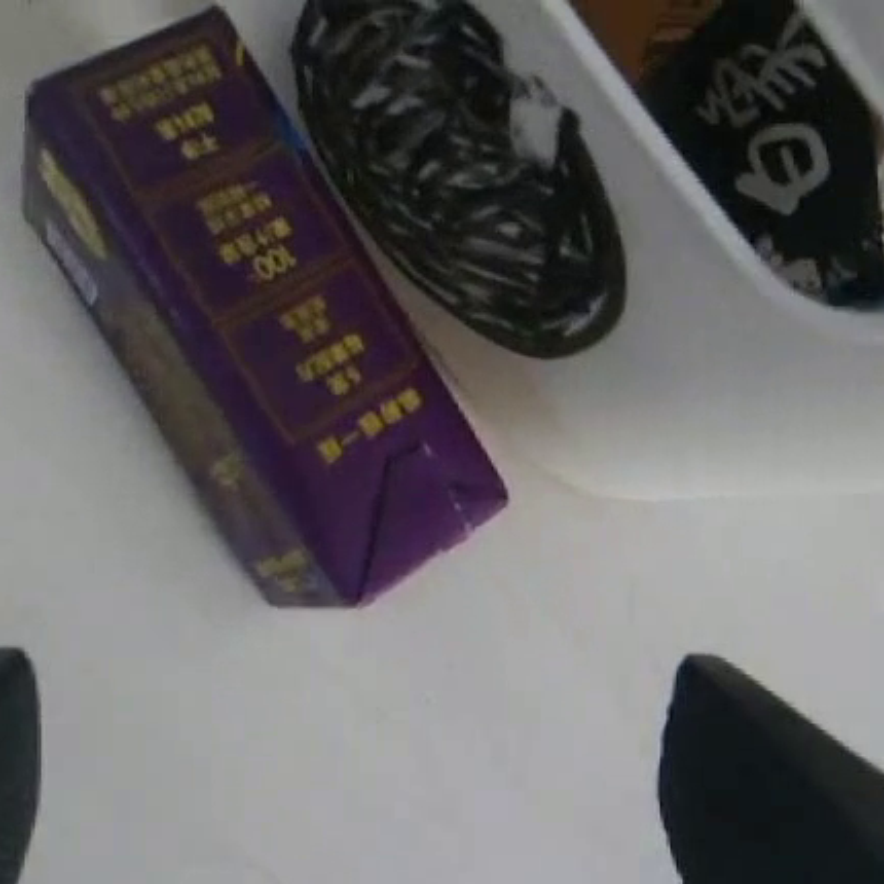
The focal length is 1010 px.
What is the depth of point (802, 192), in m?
0.197
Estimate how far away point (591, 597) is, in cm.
21.6
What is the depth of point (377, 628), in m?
0.198
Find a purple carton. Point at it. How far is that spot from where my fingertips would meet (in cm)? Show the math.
Where the fingertips would meet: at (368, 719), depth ≈ 12.0 cm
Purple carton: at (264, 311), depth ≈ 14.9 cm
Ahead = object depth - fingertip depth = 14.9 - 12.0 = 2.9 cm
Right of the fingertips ≈ -1.5 cm
Down from the fingertips ≈ -5.2 cm
Distance = √(ahead² + right² + down²) = √(2.9² + (-1.5)² + (-5.2)²) = 6.1 cm
